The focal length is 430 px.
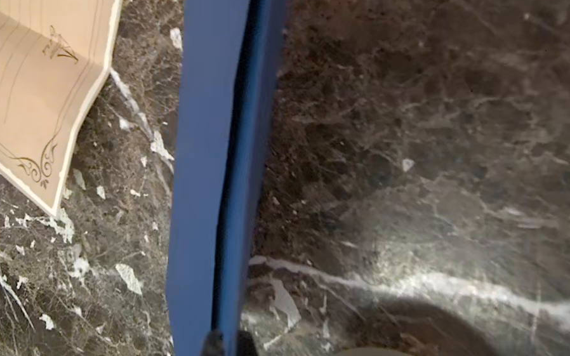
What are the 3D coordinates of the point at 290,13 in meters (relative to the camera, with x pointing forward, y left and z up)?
(0.178, -0.002, 0.066)

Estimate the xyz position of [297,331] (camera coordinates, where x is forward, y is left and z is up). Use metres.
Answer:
(0.222, -0.004, -0.068)

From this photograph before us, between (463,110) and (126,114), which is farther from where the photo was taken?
(126,114)

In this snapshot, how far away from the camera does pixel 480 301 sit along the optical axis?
181 mm

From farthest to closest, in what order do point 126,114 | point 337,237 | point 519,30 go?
point 126,114
point 337,237
point 519,30

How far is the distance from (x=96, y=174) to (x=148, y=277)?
6.8 cm

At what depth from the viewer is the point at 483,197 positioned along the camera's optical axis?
169mm

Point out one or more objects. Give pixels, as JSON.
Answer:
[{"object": "envelope", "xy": [213, 62]}]

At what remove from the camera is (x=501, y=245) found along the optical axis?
0.172 metres

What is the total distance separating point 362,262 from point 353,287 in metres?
0.013

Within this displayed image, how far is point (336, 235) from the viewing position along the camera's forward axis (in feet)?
0.651

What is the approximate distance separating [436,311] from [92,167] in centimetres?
20.2

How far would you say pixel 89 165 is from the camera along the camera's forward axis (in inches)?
10.20

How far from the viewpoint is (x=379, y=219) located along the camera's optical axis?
18.8cm

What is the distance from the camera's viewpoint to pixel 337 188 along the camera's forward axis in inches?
7.57

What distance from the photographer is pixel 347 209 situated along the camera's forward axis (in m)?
0.193

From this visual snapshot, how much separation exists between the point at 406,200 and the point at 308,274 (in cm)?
5.8

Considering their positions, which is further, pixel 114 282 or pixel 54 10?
pixel 114 282
